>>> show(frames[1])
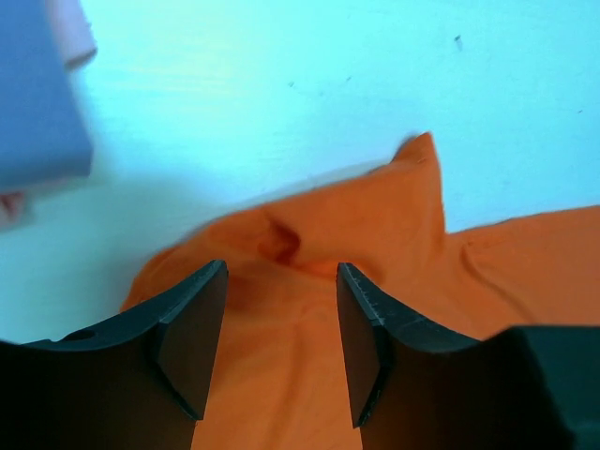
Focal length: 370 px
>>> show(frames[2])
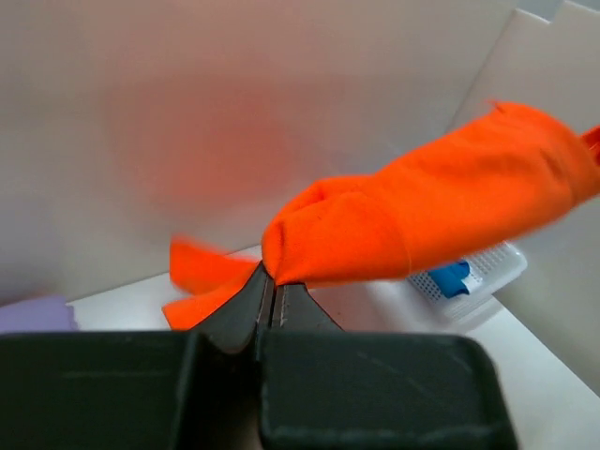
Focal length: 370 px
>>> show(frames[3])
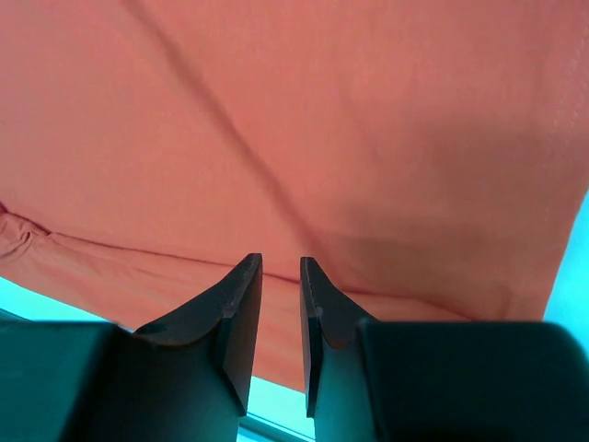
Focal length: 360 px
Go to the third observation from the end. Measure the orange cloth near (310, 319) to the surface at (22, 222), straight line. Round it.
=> 0.16 m
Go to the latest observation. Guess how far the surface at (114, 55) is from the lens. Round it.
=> 0.23 m
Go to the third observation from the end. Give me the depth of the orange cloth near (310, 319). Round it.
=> 0.24 m
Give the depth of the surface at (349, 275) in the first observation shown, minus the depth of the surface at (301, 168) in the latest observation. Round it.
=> -0.09 m
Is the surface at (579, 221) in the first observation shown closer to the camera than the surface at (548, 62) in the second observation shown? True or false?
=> true
